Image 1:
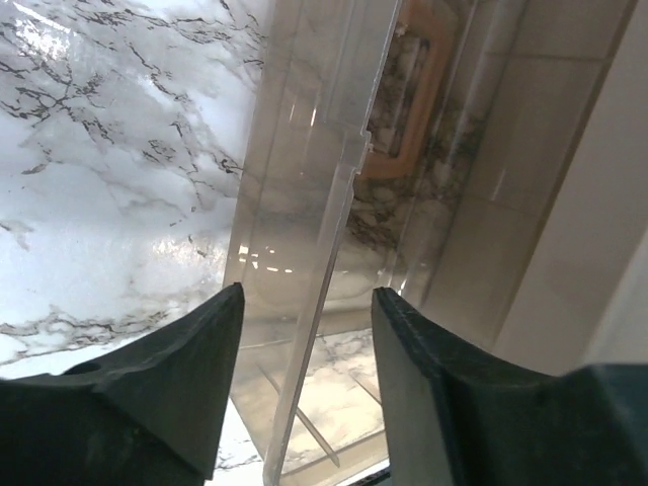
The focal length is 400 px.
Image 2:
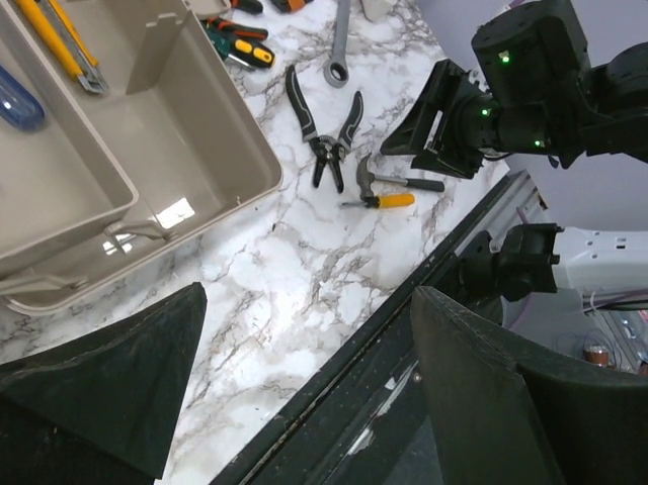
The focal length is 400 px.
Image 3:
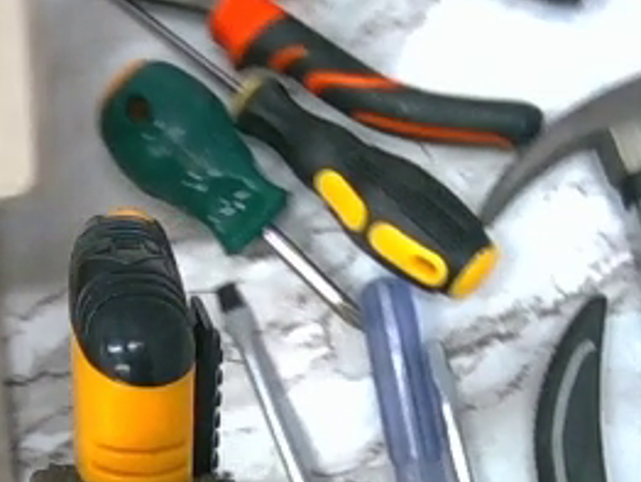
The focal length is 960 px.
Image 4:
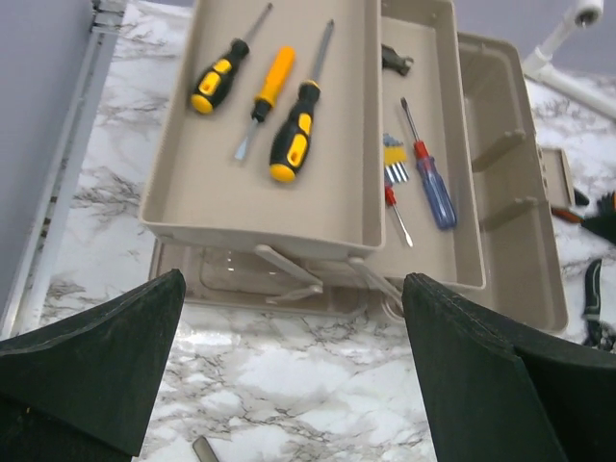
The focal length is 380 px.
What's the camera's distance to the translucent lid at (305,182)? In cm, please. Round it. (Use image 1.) 26cm
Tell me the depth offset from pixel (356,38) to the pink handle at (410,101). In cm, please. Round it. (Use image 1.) 16cm
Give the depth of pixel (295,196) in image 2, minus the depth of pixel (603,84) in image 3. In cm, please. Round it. 20cm
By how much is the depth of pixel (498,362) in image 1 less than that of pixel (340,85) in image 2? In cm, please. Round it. 47cm
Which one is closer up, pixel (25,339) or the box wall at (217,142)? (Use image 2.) pixel (25,339)
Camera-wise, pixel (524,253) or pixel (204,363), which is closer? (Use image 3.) pixel (204,363)
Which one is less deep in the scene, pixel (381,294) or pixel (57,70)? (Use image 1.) pixel (381,294)
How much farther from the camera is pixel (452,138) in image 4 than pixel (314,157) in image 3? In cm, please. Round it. 16cm
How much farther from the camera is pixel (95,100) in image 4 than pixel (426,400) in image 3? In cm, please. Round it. 27cm
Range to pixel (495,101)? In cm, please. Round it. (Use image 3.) 26cm
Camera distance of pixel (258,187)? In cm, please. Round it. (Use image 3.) 27cm
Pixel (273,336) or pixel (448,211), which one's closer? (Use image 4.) pixel (448,211)
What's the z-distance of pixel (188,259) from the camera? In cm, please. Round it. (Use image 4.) 47cm
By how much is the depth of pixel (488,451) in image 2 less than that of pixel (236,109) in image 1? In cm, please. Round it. 13cm
